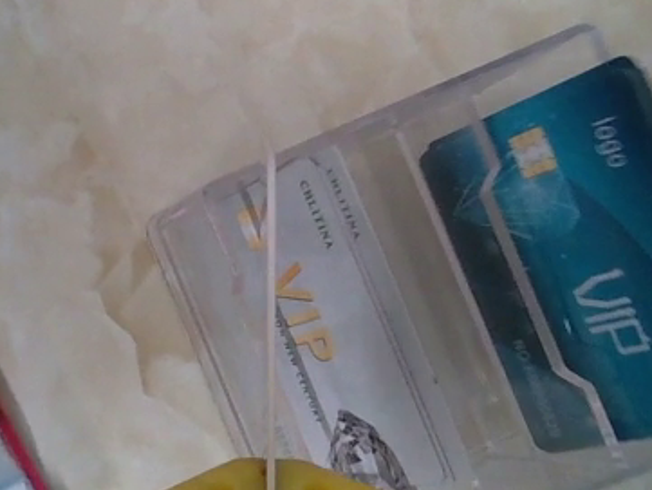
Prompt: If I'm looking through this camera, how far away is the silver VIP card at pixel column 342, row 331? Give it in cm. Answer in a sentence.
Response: The z-distance from the camera to the silver VIP card at pixel column 342, row 331 is 17.9 cm.

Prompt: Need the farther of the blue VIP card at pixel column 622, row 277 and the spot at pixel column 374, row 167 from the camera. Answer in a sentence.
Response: Comparing the spot at pixel column 374, row 167 and the blue VIP card at pixel column 622, row 277, the more distant object is the spot at pixel column 374, row 167.

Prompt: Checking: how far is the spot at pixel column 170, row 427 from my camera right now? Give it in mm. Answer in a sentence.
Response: The spot at pixel column 170, row 427 has a depth from the camera of 210 mm.

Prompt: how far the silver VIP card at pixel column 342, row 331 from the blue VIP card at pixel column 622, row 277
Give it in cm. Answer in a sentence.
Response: The vector from the silver VIP card at pixel column 342, row 331 to the blue VIP card at pixel column 622, row 277 has a length of 6.7 cm.

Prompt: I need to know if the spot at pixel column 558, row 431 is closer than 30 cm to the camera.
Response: yep

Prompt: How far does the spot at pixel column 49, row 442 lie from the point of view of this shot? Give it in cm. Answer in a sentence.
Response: In camera coordinates, the spot at pixel column 49, row 442 has a depth of 20.4 cm.

